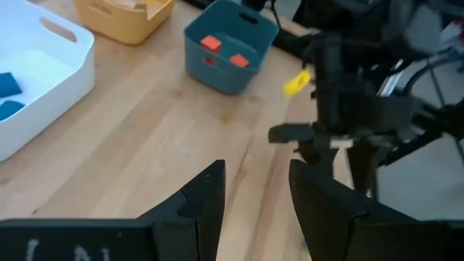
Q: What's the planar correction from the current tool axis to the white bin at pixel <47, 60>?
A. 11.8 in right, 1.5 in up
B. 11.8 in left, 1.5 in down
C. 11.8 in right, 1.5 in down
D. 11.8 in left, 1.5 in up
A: D
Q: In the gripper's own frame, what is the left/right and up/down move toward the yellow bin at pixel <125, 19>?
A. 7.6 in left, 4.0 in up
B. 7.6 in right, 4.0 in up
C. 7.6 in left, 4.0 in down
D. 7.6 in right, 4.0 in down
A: A
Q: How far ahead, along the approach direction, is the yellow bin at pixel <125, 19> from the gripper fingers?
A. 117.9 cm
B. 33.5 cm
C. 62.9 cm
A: B
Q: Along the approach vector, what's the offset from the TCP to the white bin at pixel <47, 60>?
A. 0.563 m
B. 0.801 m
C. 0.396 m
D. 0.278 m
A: D
